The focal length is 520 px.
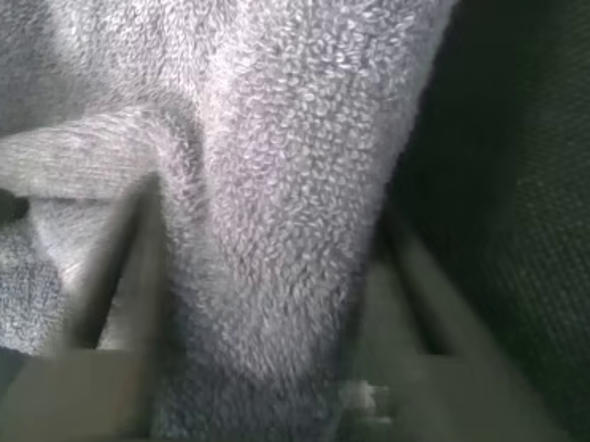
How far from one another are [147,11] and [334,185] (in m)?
0.060

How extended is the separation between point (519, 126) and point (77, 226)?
111mm

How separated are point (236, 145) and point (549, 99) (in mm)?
70

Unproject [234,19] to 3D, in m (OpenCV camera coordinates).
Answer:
(-0.012, -0.041, 0.103)

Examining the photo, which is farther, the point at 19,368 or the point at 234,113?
the point at 19,368

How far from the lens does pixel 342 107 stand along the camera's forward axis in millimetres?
99

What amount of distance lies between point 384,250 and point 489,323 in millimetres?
34

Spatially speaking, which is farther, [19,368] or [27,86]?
[19,368]

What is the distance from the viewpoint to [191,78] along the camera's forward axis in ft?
0.377

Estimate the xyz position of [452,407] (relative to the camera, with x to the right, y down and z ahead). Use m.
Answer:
(0.022, 0.027, 0.078)

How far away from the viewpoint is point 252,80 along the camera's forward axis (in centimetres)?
10.0

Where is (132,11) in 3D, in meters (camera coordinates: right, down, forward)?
(-0.038, -0.049, 0.115)

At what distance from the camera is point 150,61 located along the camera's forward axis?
0.118 meters

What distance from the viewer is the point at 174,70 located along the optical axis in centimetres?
11.6

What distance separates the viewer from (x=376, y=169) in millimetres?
103

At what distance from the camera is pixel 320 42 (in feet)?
0.314

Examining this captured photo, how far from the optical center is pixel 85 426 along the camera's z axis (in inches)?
2.64

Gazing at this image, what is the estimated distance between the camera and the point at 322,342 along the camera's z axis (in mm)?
104

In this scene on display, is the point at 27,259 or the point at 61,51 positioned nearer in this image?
the point at 61,51

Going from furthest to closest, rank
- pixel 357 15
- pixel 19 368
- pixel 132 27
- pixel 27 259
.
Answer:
pixel 19 368 > pixel 27 259 > pixel 132 27 > pixel 357 15

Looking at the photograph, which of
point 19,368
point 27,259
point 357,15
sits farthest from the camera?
point 19,368

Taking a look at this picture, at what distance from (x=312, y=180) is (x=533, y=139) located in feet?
0.178
